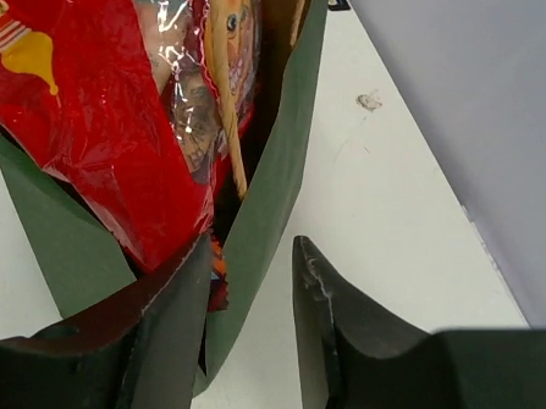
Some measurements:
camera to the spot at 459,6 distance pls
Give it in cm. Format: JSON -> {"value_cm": 49.7}
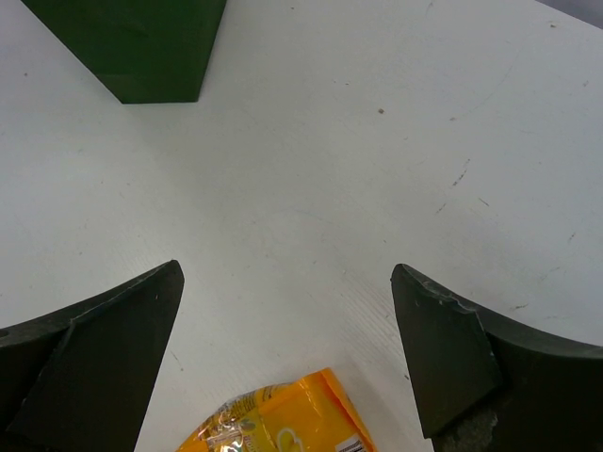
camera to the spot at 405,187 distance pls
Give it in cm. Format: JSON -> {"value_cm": 36.2}
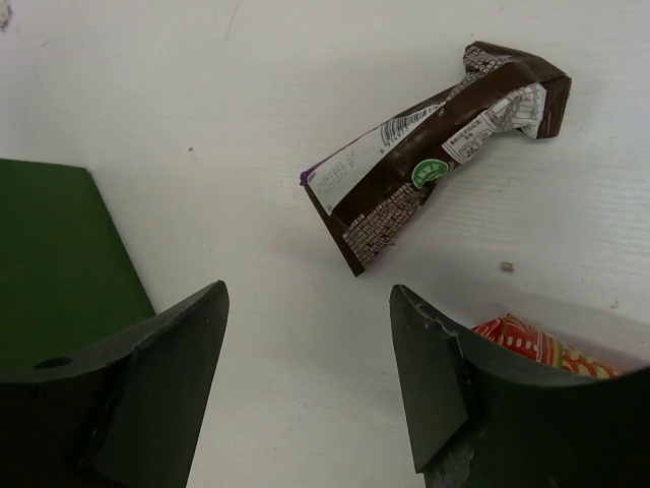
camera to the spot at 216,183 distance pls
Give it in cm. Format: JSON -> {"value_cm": 26.0}
